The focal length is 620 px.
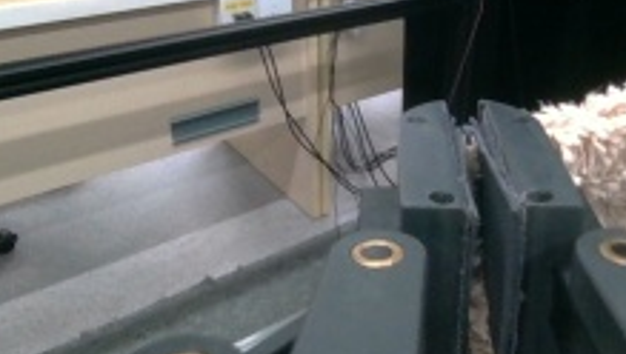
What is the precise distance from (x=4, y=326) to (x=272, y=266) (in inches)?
23.20

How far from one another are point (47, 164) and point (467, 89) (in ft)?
2.863

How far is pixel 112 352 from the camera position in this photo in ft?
4.590

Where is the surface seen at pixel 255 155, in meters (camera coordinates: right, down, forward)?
(-0.170, -0.070, 1.975)

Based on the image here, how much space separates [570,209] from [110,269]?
64.74 inches

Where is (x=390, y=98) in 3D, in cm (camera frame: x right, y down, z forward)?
(26.5, -26.7, 208.0)

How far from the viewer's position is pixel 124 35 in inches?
48.47

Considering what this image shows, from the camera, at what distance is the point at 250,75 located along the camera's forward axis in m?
1.468

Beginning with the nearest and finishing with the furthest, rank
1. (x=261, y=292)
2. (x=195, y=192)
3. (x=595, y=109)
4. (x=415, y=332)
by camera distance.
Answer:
(x=415, y=332)
(x=595, y=109)
(x=261, y=292)
(x=195, y=192)

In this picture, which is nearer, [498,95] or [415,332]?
[415,332]

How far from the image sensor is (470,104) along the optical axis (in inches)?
52.52

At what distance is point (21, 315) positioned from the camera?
1.503 meters

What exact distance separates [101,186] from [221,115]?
63.9 cm

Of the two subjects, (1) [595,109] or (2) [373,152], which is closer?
(1) [595,109]

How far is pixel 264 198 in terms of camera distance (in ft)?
6.133

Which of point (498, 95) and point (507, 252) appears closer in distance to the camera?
point (507, 252)

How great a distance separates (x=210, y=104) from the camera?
4.752 feet

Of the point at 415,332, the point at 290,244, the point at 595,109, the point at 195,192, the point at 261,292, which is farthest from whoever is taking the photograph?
the point at 195,192

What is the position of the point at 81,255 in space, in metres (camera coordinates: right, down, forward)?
(-0.572, 0.192, 1.672)

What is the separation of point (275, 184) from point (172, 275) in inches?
17.89

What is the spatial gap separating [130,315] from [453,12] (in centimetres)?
97.8

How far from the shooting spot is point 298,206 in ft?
6.000

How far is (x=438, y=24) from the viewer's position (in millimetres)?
1263
